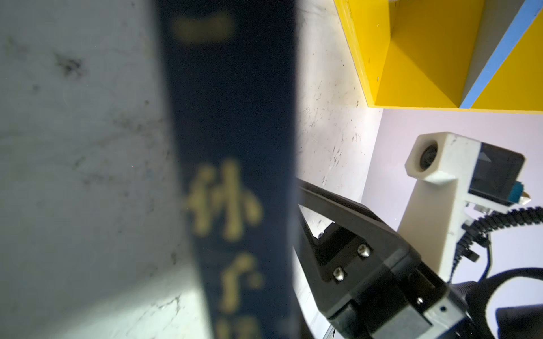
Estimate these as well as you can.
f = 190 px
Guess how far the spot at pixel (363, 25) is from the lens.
23.3 centimetres.
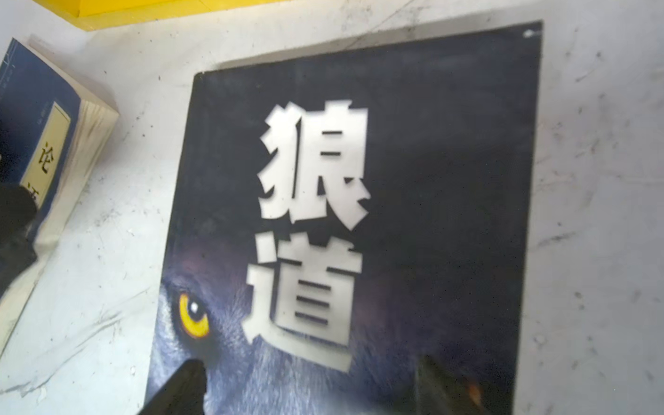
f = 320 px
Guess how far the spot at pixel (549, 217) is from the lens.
11.7 centimetres.
